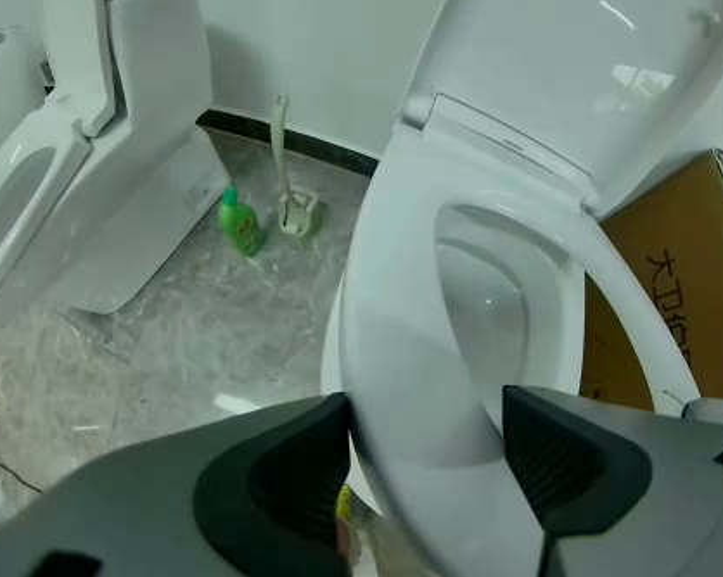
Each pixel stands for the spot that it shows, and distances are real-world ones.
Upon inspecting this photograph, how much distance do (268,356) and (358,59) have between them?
0.748 m

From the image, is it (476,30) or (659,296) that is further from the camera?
(659,296)

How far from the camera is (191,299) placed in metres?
0.681

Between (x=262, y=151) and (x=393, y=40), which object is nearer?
(x=393, y=40)

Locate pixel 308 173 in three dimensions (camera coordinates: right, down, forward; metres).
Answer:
(-0.185, -0.377, 0.834)

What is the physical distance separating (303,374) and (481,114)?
2.181 ft

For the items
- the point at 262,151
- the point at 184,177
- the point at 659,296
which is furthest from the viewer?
the point at 262,151

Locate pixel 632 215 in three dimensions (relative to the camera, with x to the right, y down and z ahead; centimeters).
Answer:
(77.3, -20.8, 48.8)

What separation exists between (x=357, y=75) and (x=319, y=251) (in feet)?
1.565

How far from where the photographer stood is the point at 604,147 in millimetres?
264

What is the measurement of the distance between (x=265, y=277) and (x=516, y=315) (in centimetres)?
62.3

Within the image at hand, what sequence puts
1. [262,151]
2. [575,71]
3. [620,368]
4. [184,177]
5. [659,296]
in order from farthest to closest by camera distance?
[262,151]
[184,177]
[620,368]
[659,296]
[575,71]

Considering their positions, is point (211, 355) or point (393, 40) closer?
point (393, 40)

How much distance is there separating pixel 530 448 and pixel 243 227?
669 millimetres

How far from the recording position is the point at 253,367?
0.649 metres

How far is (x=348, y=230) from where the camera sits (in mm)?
782

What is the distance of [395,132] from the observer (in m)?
0.323

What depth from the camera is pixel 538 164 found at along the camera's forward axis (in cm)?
30.9

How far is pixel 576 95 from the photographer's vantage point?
0.753 ft

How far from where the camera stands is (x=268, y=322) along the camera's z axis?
685 millimetres

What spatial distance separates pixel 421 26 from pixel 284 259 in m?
0.655

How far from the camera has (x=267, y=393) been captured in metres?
0.633

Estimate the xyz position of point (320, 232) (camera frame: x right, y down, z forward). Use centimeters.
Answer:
(-12.2, -16.5, 77.2)
